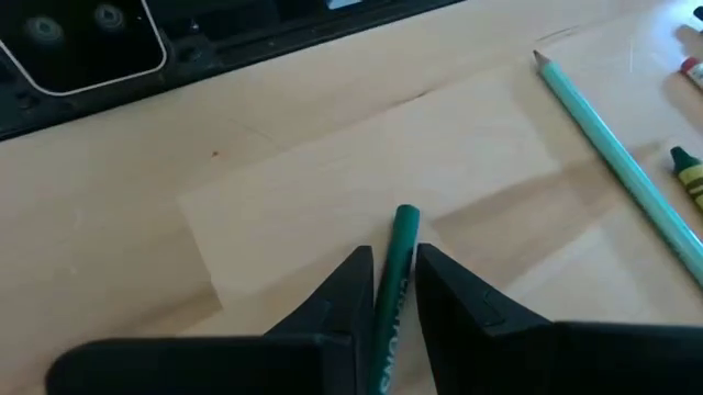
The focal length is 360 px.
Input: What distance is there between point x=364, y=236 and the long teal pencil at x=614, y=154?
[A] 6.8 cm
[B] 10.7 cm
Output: [B] 10.7 cm
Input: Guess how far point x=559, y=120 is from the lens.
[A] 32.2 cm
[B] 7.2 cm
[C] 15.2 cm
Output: [C] 15.2 cm
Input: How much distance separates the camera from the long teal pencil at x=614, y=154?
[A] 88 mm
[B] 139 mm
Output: [B] 139 mm
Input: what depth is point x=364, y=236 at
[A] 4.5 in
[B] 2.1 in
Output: [A] 4.5 in
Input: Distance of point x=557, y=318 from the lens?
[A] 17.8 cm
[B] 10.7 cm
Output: [B] 10.7 cm
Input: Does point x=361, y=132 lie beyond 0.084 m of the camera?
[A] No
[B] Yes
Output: [B] Yes
